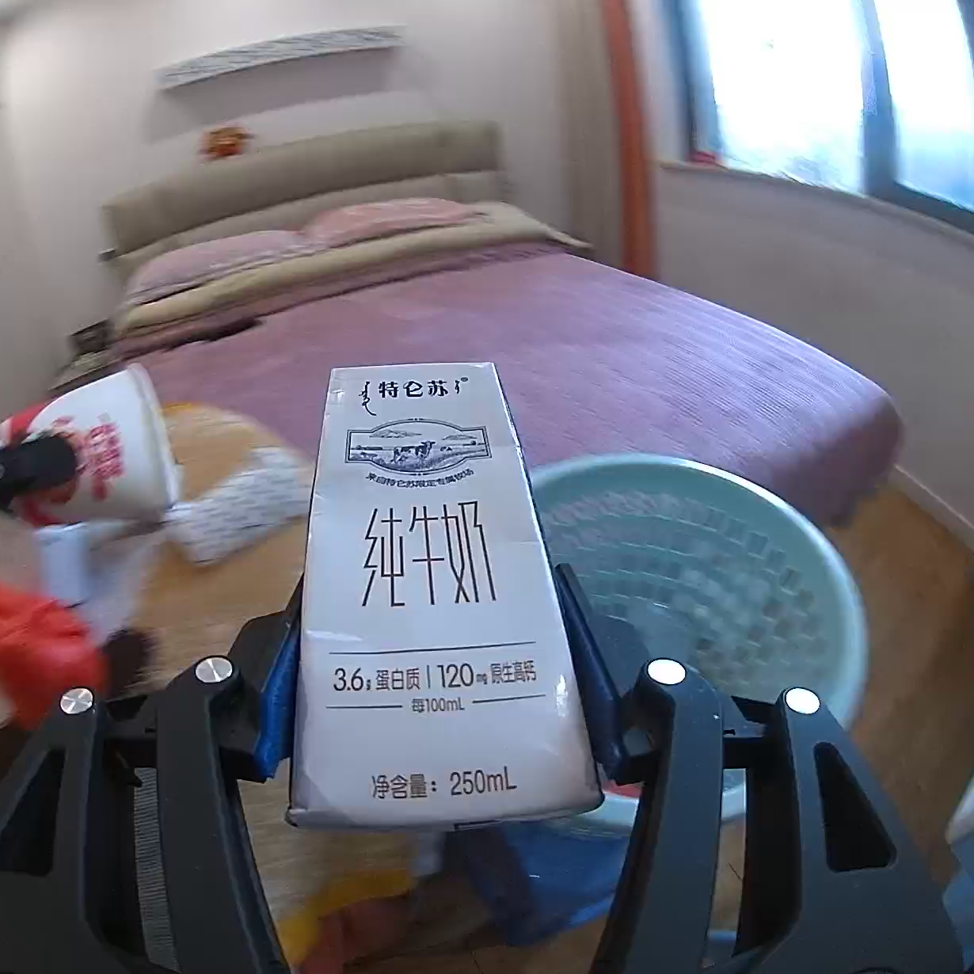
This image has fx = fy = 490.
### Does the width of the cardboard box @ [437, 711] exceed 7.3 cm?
Nope.

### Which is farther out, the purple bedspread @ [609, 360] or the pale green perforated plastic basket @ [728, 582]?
The purple bedspread.

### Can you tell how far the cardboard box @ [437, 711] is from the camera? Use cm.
8.1 cm.

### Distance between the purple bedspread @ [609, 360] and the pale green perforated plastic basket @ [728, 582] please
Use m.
0.644 m.

